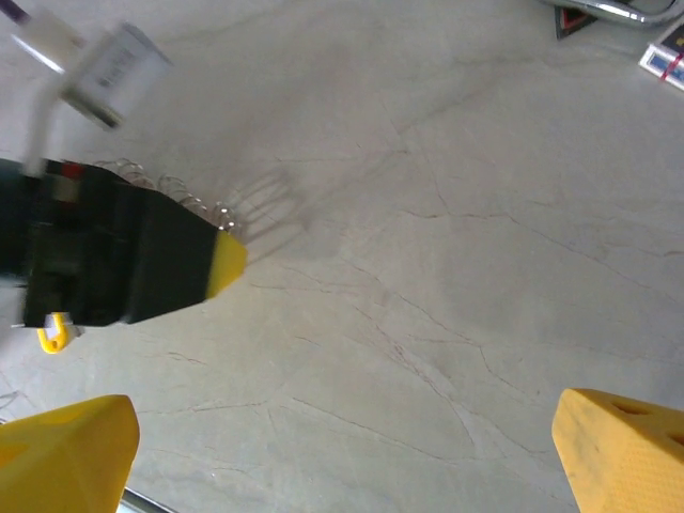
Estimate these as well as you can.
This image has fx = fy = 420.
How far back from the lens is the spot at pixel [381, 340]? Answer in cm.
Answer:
Maybe 26.8 cm.
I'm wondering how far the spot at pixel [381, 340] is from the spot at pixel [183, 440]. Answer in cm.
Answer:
Just about 15.0 cm.
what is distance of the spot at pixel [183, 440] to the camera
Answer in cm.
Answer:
Maybe 28.1 cm.
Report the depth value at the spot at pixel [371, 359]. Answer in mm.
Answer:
Somewhere near 266 mm.
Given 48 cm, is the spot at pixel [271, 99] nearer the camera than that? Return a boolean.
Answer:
True
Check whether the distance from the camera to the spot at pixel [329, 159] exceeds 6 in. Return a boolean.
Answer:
True
